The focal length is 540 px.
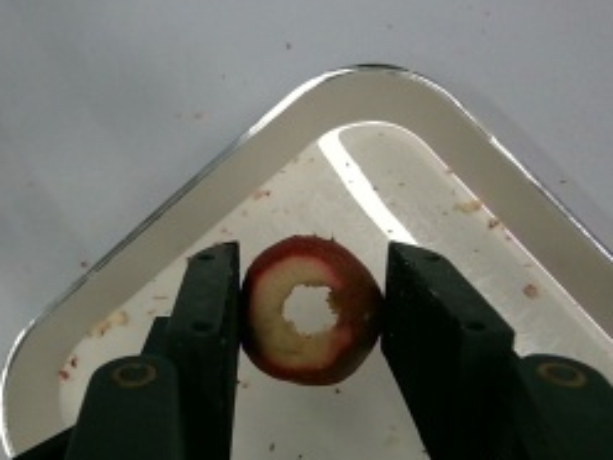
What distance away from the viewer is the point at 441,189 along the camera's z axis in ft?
0.496

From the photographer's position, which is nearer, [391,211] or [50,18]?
[391,211]

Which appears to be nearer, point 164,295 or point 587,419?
point 587,419

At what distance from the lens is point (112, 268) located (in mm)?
144

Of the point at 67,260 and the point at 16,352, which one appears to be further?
the point at 67,260

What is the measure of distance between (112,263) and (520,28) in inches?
5.20

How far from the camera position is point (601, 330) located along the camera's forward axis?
0.461ft

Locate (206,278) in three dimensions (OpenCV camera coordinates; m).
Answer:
(-0.016, 0.008, 0.086)

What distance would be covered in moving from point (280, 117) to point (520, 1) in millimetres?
78

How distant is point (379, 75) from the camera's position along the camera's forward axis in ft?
0.466

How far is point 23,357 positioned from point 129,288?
1.35 inches

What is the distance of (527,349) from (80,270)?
0.130m

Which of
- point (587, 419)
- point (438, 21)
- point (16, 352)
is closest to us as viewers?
point (587, 419)

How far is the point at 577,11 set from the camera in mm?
158

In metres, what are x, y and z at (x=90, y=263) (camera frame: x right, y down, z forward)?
(-0.067, 0.010, 0.162)

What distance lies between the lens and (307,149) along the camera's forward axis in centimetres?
15.7

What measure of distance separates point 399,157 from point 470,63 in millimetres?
35

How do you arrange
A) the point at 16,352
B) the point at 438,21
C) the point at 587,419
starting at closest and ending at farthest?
the point at 587,419, the point at 16,352, the point at 438,21

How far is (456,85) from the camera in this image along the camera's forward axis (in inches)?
6.23

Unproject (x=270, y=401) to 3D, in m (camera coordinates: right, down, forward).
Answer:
(-0.010, 0.047, 0.146)

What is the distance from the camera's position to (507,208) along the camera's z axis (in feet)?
0.469

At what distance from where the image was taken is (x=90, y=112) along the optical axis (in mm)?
170
